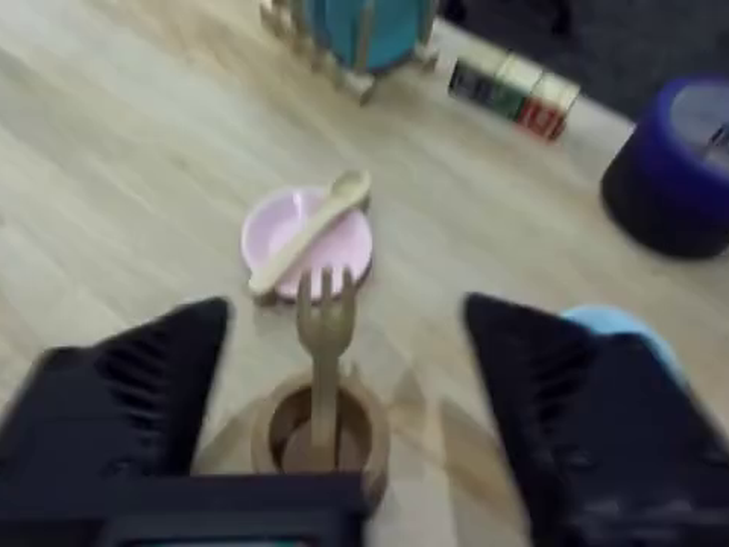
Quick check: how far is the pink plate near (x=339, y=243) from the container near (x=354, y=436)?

It comes to 0.129 m.

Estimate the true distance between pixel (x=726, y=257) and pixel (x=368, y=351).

roughly 0.258 m

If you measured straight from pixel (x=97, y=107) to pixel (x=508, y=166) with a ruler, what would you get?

About 0.294 m, straight-line.

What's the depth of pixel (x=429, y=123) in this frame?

It's 0.414 m away.

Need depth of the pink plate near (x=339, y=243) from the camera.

It's roughly 0.342 m from the lens.

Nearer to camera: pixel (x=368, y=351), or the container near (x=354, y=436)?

It looks like the container near (x=354, y=436) is nearer.

